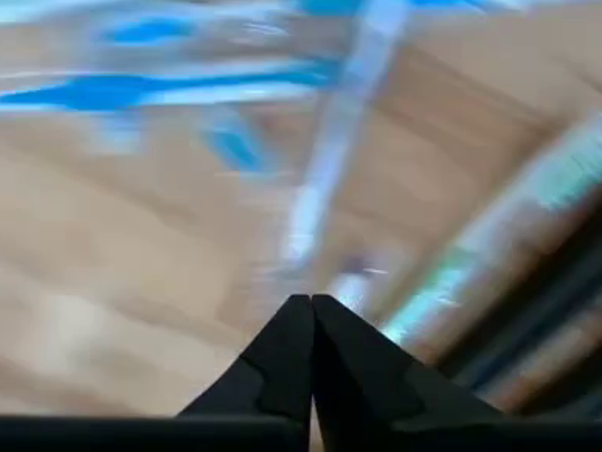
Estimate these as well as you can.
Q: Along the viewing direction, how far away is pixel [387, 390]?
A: The distance between the lens and pixel [387, 390] is 6.6 centimeters.
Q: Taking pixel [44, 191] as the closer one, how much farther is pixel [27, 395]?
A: Subtracting the depth of pixel [44, 191] from that of pixel [27, 395] gives 7.8 centimeters.
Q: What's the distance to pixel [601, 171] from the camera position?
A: Pixel [601, 171] lies at roughly 18.6 centimeters from the camera.
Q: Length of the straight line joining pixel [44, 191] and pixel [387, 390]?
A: Pixel [44, 191] and pixel [387, 390] sit about 19.9 centimeters from each other.
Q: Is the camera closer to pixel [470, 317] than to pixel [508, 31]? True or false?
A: false
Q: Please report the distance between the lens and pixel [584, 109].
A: Seen from the camera, pixel [584, 109] lies at a depth of 18.3 centimeters.
